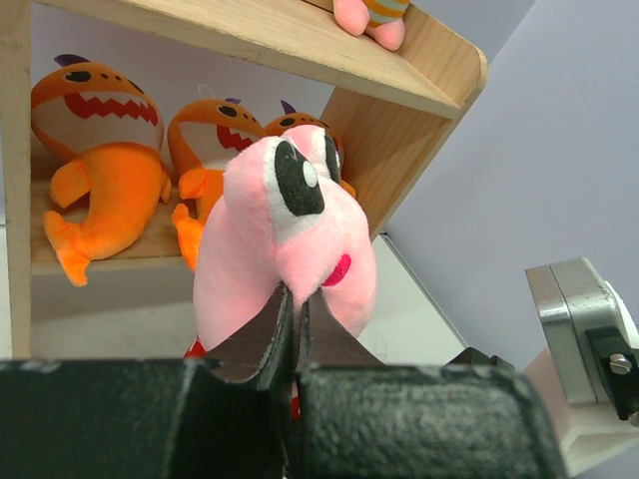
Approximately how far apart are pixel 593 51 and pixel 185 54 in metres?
0.69

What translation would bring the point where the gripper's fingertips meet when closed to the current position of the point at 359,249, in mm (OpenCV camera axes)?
(22, -15, 11)

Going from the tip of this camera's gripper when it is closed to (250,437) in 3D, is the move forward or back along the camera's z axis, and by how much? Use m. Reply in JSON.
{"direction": "back", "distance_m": 0.094}

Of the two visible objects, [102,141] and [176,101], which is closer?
[102,141]

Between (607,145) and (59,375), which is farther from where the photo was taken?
(607,145)

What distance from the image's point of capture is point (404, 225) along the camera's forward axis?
3.346ft

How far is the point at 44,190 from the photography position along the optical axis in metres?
0.34

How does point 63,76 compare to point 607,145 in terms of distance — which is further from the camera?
point 607,145

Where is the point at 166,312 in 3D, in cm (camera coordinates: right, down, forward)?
(-22.3, 10.2, 57.8)

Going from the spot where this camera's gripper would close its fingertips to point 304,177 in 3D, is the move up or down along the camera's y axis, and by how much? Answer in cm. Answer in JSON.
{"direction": "up", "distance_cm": 4.0}

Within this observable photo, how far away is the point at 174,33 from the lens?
23.5cm

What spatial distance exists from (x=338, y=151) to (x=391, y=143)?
7.3cm

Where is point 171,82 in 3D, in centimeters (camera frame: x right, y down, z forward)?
(-20.2, -22.3, 53.8)

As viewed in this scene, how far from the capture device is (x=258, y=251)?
5.41 inches

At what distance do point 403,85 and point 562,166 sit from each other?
1.702 ft

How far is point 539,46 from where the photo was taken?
74.7 centimetres

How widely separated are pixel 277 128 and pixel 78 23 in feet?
0.83

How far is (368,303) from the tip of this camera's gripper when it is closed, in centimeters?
3.6

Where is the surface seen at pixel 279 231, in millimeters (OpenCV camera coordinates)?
(-13, -4, 131)

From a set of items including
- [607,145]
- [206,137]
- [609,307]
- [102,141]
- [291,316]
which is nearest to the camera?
[291,316]

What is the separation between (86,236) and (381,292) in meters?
0.62

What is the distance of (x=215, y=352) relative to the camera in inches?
3.22

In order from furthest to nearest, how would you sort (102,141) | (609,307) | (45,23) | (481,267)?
(481,267) → (45,23) → (102,141) → (609,307)

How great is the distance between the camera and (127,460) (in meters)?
0.03

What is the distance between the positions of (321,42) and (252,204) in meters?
0.27

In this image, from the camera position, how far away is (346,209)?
159 mm

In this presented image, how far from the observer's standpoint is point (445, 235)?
927mm
